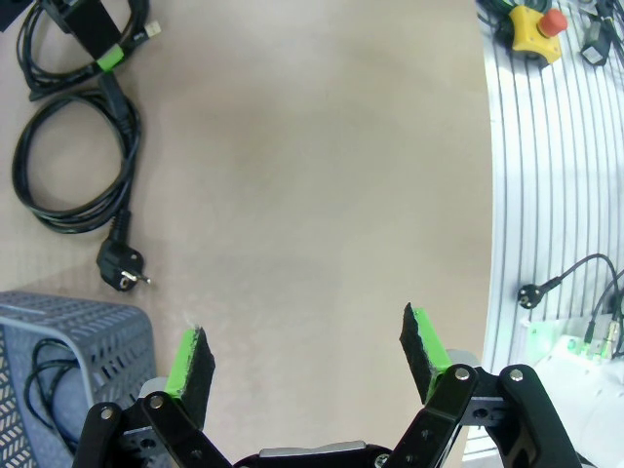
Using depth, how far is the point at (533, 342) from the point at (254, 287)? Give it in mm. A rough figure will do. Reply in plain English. The point at (533, 342) and the point at (254, 287) are 425mm apart.
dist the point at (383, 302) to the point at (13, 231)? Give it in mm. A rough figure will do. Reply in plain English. In the real scene, the point at (383, 302) and the point at (13, 231) are separated by 386mm, point to point.
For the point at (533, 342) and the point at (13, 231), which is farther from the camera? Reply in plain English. Between the point at (13, 231) and the point at (533, 342), the one that lies farther from the camera is the point at (533, 342).
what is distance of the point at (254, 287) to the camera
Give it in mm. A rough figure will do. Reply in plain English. The point at (254, 287) appears at a camera distance of 292mm.
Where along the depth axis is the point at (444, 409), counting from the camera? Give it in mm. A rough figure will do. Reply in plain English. The point at (444, 409) appears at a camera distance of 76mm.
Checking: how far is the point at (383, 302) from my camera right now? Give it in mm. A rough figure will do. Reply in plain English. In camera coordinates, the point at (383, 302) has a depth of 297mm.
